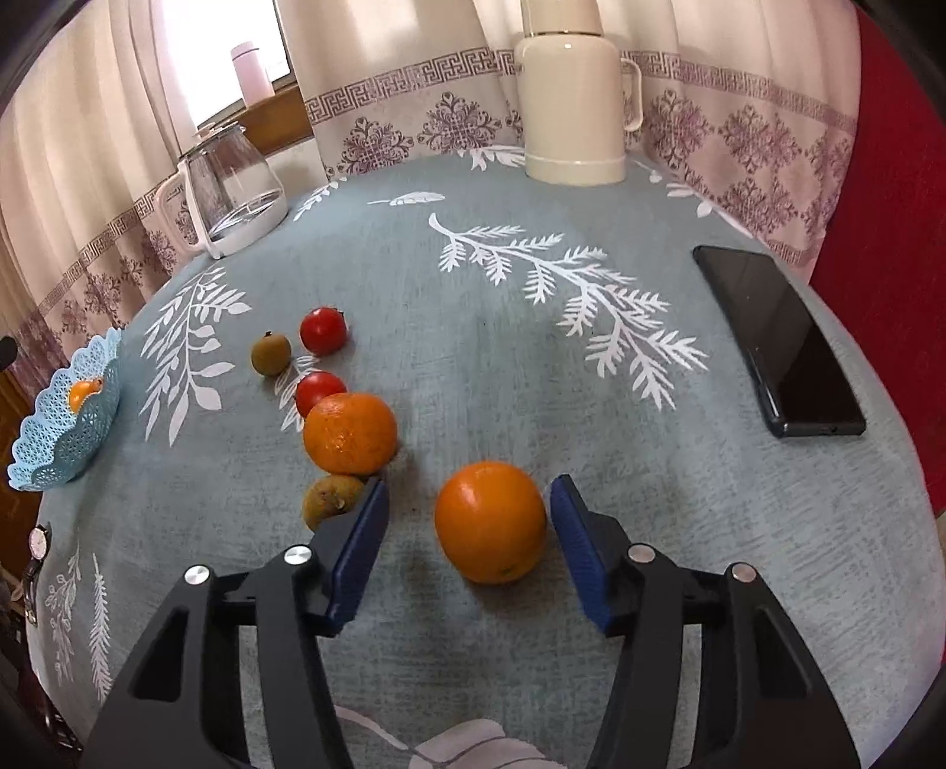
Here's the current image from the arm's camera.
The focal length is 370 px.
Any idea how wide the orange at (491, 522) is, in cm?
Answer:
Best guess: 3.5 cm.
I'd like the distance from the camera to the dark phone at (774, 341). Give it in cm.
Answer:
Looks like 15.1 cm.
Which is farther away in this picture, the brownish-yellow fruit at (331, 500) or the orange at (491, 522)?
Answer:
The brownish-yellow fruit is the farther one.
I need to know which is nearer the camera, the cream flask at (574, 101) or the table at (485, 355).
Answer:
The closer one is the table.
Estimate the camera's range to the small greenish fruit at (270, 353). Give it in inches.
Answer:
About 7.9 in from the camera.
